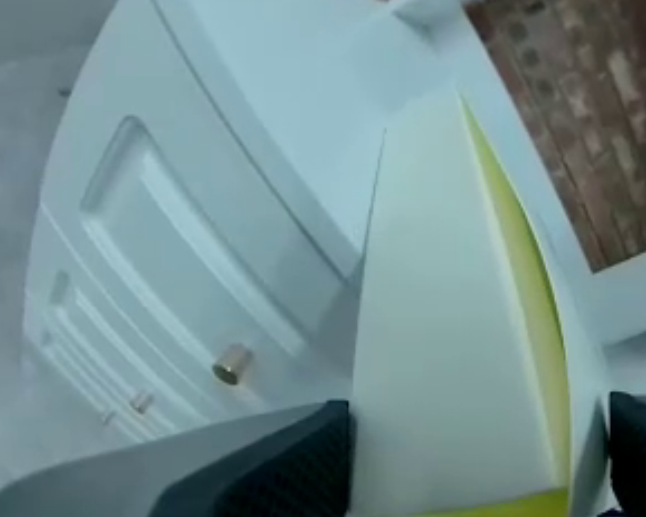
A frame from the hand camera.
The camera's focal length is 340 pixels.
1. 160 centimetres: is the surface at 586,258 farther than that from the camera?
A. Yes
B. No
B
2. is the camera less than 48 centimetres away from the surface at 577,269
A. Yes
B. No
B
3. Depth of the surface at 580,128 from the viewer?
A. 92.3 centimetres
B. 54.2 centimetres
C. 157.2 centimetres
B
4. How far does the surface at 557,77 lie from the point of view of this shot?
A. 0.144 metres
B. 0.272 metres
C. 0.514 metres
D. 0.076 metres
C
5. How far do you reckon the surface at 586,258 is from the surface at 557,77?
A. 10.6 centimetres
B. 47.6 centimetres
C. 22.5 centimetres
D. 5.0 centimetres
B
